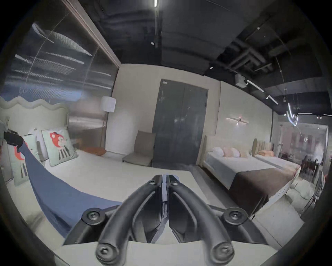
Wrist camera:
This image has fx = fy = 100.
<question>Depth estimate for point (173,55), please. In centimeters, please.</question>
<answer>197.0 centimeters</answer>
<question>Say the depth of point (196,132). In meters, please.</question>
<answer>2.770 meters</answer>
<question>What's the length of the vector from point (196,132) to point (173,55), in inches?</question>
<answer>86.1 inches</answer>
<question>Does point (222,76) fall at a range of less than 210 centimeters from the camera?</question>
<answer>no</answer>
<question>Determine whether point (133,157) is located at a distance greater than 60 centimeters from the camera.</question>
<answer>yes</answer>
